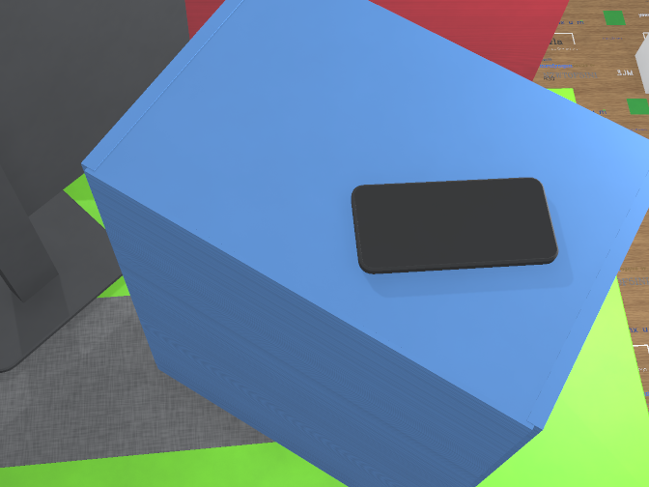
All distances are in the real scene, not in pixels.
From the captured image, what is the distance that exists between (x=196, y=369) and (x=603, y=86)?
1.82 meters

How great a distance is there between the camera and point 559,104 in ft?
2.16

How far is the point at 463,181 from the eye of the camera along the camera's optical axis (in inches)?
24.10

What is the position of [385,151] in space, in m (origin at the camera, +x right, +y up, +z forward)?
(0.046, 0.070, 0.629)

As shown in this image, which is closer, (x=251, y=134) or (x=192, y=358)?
(x=251, y=134)

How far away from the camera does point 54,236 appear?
107.5cm

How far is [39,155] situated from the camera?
905 millimetres

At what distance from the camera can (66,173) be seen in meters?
0.97

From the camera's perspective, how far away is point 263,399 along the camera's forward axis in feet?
2.81

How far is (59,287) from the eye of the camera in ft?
3.42

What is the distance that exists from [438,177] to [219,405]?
19.20 inches

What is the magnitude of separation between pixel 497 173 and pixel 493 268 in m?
0.08

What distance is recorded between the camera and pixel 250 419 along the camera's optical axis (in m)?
0.96

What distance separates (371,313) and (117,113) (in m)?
0.52

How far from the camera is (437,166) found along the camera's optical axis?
626mm

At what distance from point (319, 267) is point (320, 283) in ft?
0.04

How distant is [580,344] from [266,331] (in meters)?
0.25

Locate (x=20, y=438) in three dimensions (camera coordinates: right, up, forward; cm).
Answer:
(-35.2, -22.5, 96.8)

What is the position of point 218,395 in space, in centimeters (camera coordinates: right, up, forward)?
(-12.1, -17.4, 95.2)
